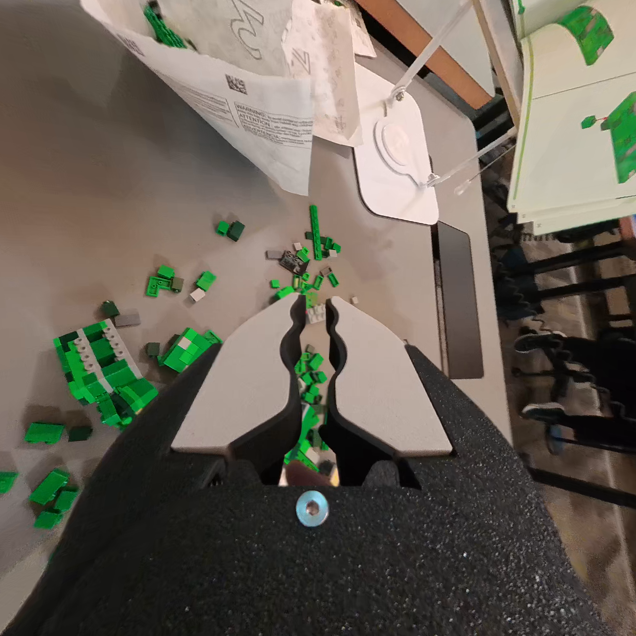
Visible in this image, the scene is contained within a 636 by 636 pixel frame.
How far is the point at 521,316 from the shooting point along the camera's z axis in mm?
1772

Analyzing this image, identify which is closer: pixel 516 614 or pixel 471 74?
pixel 516 614

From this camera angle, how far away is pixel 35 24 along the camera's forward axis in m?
0.203

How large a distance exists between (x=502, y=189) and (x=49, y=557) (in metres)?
2.709

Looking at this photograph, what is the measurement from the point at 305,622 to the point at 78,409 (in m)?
0.218

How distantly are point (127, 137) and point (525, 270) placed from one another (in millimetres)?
2060

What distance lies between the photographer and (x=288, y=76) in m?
0.192

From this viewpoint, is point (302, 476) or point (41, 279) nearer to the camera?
point (41, 279)

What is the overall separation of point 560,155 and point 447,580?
34.5 cm

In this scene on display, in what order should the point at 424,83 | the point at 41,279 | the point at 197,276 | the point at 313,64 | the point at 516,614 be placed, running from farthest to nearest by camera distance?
the point at 424,83 → the point at 313,64 → the point at 197,276 → the point at 41,279 → the point at 516,614

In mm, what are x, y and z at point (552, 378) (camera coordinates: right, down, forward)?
(1906, 495, 2257)

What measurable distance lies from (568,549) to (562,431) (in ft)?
2.658

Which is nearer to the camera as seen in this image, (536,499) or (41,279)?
(536,499)

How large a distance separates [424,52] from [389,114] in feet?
0.255

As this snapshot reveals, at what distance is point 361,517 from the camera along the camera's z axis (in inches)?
1.90

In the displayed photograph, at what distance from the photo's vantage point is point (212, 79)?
156mm

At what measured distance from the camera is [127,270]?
21.2cm

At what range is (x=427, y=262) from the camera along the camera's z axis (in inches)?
16.73

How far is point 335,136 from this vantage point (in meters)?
0.346

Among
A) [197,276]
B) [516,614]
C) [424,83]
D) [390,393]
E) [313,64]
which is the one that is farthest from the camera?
[424,83]

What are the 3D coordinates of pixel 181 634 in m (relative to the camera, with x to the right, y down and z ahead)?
(-0.018, 0.042, 0.036)

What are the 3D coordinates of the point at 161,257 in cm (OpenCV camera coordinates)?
(-13.0, -5.0, 22.6)

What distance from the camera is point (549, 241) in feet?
8.266
